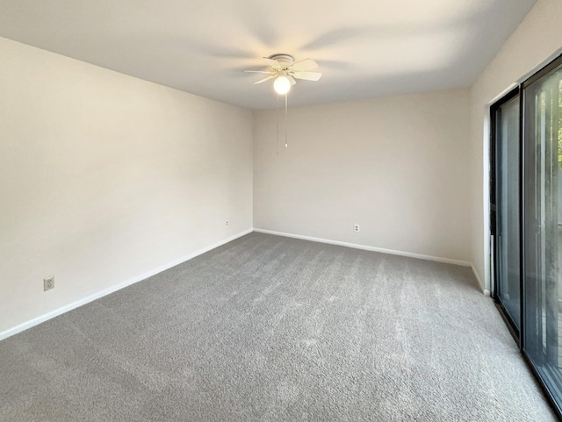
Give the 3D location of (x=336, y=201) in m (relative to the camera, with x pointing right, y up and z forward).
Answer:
(0.95, 0.16, 4.85)

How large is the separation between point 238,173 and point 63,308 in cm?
326

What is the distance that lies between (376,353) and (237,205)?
3699mm

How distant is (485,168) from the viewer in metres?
2.99

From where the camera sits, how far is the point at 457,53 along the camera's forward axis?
255 cm

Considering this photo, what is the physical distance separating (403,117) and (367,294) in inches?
105

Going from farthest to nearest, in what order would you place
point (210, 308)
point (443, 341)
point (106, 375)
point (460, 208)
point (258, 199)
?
point (258, 199), point (460, 208), point (210, 308), point (443, 341), point (106, 375)

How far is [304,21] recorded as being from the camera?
1.96 m

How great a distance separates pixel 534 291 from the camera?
1987mm

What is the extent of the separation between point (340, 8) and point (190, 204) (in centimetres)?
320

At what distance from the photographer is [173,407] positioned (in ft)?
5.41

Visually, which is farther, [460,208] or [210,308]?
[460,208]

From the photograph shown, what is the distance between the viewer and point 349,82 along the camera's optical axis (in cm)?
346

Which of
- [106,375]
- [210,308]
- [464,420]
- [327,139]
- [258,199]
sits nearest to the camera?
[464,420]

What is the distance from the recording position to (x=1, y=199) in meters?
2.29

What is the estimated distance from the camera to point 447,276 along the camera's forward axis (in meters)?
3.56

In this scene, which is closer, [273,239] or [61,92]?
[61,92]

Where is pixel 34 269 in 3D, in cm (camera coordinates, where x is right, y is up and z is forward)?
(-218, -52, 252)

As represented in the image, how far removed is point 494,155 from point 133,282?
13.9 feet

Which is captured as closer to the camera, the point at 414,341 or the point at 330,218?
the point at 414,341

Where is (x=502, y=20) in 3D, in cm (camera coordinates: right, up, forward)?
(153, 131, 196)

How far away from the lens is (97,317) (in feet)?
8.67

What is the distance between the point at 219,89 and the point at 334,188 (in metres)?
2.36
